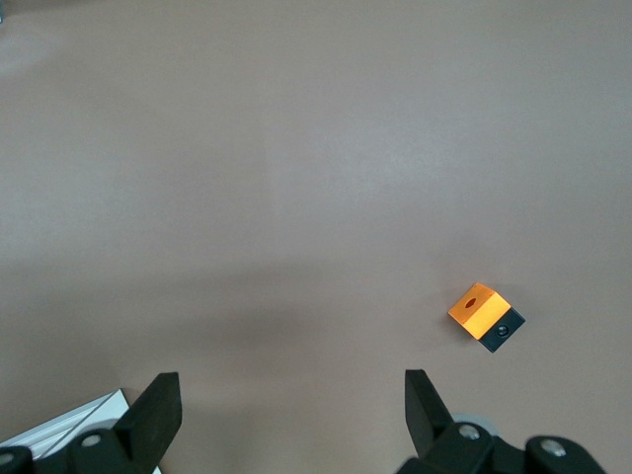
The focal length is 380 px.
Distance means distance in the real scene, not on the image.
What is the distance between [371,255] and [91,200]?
484mm

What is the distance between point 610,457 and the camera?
2.139 ft

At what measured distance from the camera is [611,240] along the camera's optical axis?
0.617m

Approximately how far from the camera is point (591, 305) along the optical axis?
24.75 inches

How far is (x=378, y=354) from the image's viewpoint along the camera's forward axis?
2.135ft

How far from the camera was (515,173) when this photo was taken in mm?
613

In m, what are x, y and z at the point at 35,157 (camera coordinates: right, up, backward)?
(-0.481, 0.138, -0.642)

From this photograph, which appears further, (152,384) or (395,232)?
(395,232)

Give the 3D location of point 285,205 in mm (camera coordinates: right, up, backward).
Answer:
(-54, 54, -633)

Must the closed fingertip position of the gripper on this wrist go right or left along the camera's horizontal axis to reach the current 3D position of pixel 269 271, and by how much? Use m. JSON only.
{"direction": "left", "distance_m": 0.072}

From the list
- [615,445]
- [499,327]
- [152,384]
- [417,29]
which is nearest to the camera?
[152,384]

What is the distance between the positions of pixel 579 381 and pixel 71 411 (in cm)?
88.2

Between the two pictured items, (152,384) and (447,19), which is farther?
(447,19)

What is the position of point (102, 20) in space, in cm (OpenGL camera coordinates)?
(-35.2, 35.6, -61.7)

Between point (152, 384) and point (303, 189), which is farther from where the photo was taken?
point (303, 189)

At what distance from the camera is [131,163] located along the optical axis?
63.7cm

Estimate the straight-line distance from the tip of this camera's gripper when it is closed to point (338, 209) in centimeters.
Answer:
48.1

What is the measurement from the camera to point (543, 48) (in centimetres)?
59.4

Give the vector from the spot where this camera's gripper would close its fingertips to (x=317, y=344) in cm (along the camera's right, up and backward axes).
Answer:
(0.9, -12.1, -48.9)

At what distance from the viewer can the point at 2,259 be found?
660mm

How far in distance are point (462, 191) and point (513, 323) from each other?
218 mm

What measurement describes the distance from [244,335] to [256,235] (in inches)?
6.84

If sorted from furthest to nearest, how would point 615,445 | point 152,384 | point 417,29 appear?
point 615,445 → point 417,29 → point 152,384

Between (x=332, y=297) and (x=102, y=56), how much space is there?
0.550 metres

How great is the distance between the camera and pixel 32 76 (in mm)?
630

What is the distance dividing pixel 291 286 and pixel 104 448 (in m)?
0.547

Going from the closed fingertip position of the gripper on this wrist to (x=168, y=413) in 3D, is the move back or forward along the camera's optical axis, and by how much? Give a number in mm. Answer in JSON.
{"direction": "back", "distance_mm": 25}
